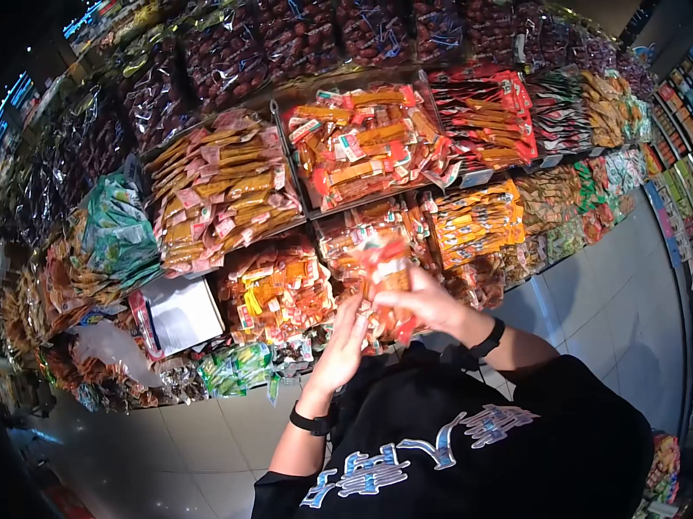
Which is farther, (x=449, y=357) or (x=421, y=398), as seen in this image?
(x=449, y=357)

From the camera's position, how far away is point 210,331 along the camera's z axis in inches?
22.61

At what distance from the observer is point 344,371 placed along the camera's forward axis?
1.123 feet

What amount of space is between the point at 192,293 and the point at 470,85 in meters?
0.813

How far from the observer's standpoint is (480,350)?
1.158ft

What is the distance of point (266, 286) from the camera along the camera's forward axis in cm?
62.4

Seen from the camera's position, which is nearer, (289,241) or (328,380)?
(328,380)

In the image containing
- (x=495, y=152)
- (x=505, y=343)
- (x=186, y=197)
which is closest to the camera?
(x=505, y=343)

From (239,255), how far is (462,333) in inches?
20.81

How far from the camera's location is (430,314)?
34.9 centimetres

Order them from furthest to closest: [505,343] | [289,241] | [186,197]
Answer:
[289,241], [186,197], [505,343]

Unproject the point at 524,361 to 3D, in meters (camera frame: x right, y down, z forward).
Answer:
(0.267, 0.159, 0.319)

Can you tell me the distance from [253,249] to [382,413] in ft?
1.559

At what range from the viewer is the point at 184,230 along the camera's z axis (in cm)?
40.9

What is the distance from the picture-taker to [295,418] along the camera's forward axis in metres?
0.345

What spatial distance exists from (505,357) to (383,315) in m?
0.203

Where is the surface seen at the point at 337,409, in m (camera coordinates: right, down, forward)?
(-0.019, 0.245, 0.388)

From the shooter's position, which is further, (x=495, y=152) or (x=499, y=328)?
(x=495, y=152)

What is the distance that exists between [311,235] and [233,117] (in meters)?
0.333

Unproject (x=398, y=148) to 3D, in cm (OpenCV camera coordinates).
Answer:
(9.9, -21.8, 48.6)

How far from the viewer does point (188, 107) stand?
1.250 feet

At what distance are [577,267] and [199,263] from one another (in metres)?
2.507

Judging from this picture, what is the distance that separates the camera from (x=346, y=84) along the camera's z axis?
20.99 inches
